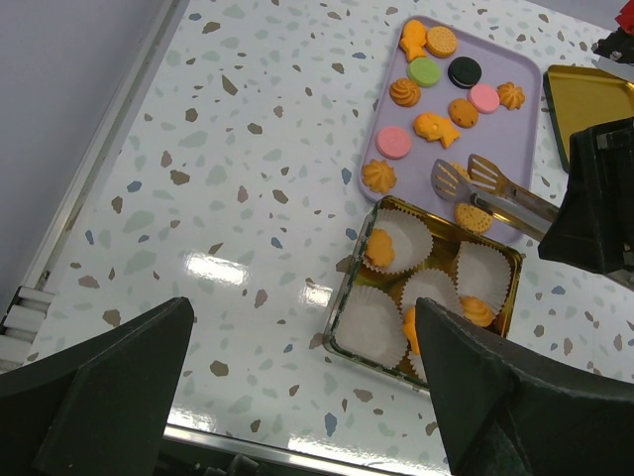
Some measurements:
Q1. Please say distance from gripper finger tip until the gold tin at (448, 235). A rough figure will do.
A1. 32 centimeters.

